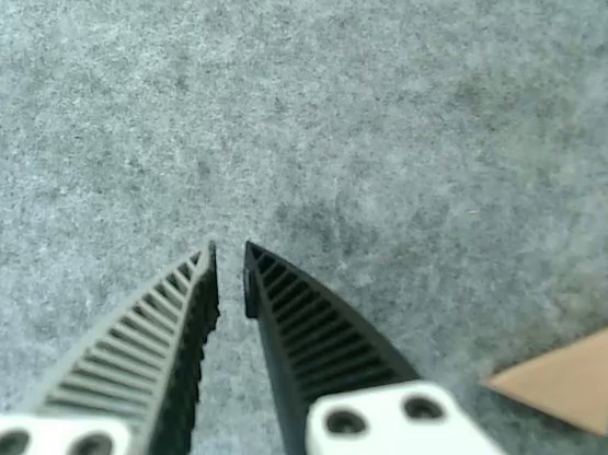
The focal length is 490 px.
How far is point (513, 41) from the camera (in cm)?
16.4
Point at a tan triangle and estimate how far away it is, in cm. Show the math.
Position in the image: (573, 378)
Edges: (553, 352), (586, 430)
Size in the image = √((586 − 553)² + (430 − 352)²) = 85 px
Physical size ≈ 2.3 cm
Depth = focal length × physical size ÷ size in the image = 490 × 2.3 ÷ 85 = 13.3 cm
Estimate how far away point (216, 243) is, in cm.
15.9
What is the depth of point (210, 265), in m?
0.12
